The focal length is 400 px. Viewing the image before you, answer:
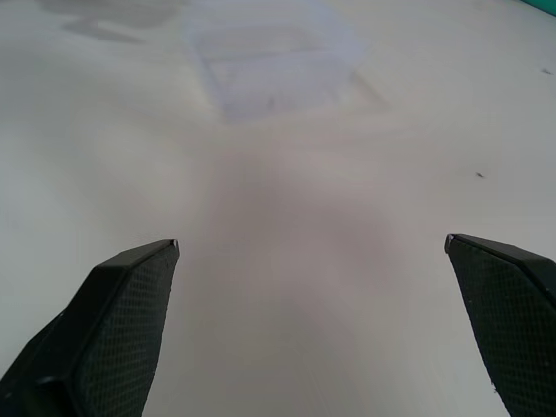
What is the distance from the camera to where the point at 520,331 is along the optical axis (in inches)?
2.79

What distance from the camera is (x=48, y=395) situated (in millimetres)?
56

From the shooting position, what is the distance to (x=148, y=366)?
0.264ft

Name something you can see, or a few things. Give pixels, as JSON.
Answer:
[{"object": "box", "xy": [270, 50]}]

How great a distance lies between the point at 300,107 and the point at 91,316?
0.235 metres

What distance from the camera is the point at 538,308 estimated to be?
67 mm

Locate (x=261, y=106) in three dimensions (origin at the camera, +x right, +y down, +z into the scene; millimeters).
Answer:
(-11, -70, 271)

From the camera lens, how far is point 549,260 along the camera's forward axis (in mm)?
74

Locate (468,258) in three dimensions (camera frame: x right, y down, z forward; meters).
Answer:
(0.045, 0.012, 0.091)

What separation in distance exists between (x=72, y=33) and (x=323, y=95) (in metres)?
0.206

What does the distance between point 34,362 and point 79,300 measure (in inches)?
0.46

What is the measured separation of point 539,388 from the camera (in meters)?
0.066

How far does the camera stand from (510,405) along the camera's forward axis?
74mm

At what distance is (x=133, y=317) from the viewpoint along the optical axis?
73mm
